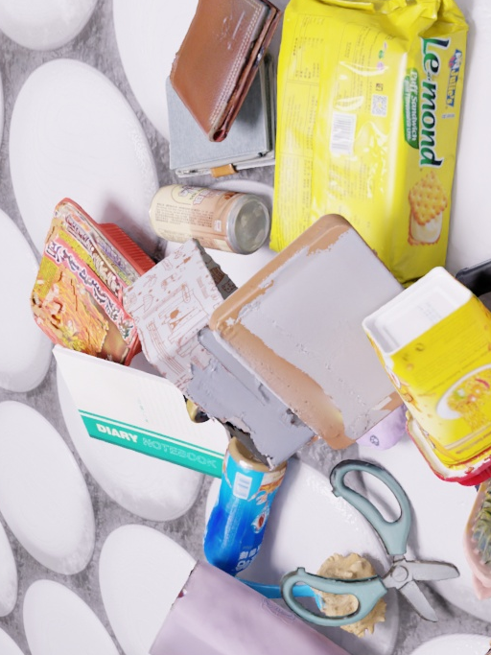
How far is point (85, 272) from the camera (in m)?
0.940
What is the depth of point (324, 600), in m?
0.913
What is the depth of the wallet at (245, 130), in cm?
82.3
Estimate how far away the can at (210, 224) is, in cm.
85.4
